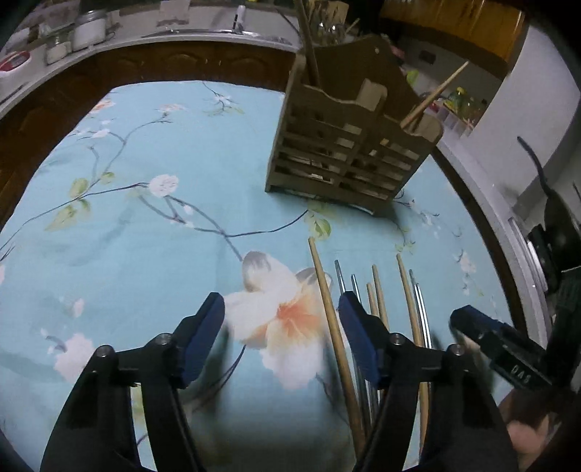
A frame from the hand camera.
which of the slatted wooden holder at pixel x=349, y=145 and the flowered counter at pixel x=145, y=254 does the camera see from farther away slatted wooden holder
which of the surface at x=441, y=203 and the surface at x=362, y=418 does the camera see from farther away surface at x=441, y=203
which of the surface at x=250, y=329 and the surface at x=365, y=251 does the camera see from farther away surface at x=365, y=251
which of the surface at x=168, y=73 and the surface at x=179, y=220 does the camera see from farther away surface at x=168, y=73
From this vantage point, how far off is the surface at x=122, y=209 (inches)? 6.7
